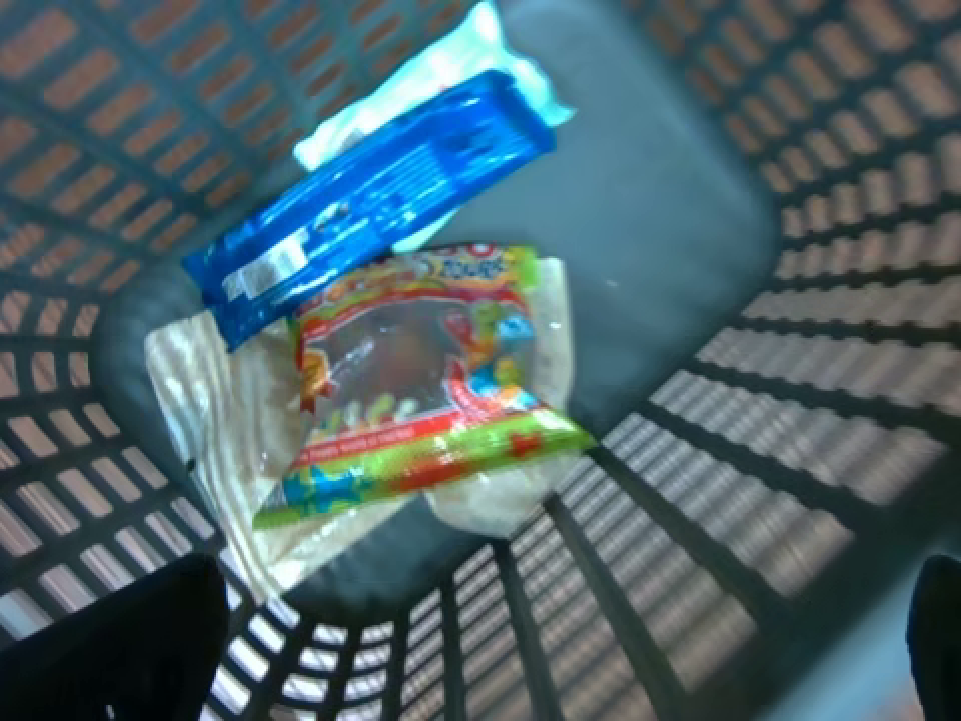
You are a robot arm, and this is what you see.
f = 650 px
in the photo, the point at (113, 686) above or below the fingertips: below
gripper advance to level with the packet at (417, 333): 23.9 centimetres
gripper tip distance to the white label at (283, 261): 29.1 centimetres
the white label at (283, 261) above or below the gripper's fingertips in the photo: above
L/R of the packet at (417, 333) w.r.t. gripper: left
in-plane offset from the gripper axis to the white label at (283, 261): left 14.2 centimetres, down 2.9 centimetres
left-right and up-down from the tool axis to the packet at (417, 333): left 7.3 centimetres, down 6.3 centimetres
